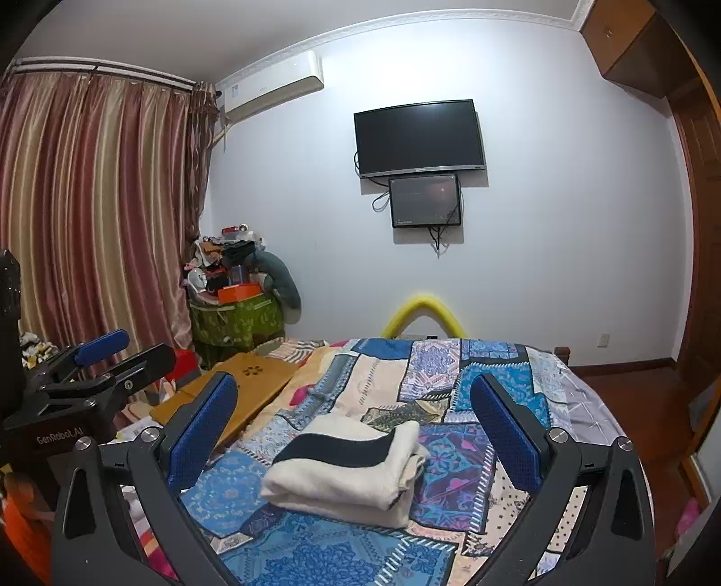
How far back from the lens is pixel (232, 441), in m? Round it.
It's 0.65 m away.
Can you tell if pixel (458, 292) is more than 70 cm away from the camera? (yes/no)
Yes.
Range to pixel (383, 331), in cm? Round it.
I'd say 179 cm.
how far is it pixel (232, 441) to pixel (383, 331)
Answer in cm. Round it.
Close to 127 cm.
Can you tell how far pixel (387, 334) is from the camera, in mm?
Close to 1753 mm.
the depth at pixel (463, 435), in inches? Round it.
That's 19 in.
